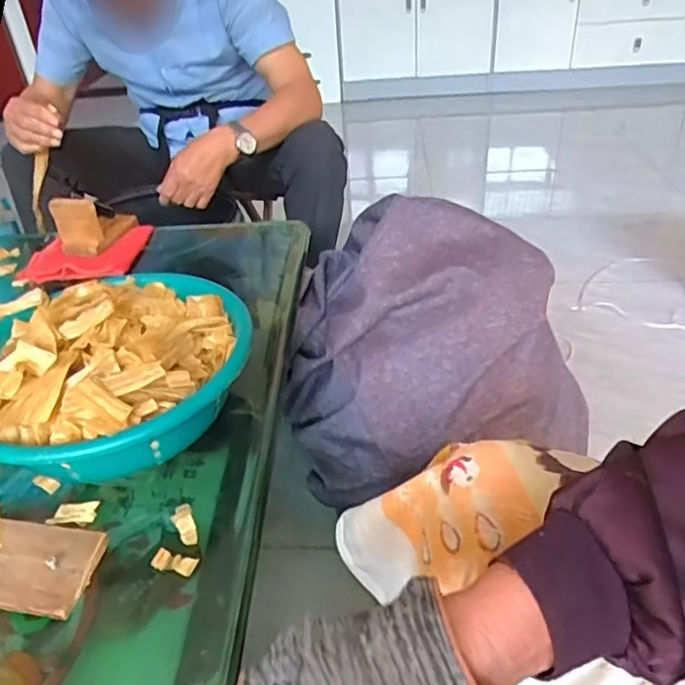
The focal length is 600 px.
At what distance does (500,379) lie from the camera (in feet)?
2.532

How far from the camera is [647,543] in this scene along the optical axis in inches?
10.65

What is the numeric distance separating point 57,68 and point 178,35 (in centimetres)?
28.3

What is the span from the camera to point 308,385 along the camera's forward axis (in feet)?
2.828

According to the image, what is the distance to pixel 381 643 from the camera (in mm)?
253

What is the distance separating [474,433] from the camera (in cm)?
76.9

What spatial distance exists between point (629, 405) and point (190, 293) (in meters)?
0.975

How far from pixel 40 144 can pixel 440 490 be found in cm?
88.4

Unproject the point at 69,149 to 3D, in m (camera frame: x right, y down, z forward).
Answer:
(-0.587, -0.414, 1.294)

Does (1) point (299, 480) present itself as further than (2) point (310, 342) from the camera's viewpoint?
Yes

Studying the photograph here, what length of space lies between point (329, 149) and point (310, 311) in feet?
1.506

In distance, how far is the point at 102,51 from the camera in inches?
47.25

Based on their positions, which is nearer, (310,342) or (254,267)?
(310,342)

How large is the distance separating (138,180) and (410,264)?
77.0cm

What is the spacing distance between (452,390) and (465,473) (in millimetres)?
305

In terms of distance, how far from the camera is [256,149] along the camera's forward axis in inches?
43.14

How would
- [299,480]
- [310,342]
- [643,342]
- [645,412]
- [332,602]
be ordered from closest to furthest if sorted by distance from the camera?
1. [310,342]
2. [332,602]
3. [299,480]
4. [645,412]
5. [643,342]

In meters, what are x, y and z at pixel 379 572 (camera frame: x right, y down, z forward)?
(0.033, 0.209, 0.548)

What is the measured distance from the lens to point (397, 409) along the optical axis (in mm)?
761

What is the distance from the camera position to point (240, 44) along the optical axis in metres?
1.162

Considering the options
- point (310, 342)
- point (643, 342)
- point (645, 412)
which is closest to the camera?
point (310, 342)

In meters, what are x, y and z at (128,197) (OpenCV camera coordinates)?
(-0.437, -0.294, 1.227)

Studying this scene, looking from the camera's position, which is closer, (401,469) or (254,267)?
(401,469)
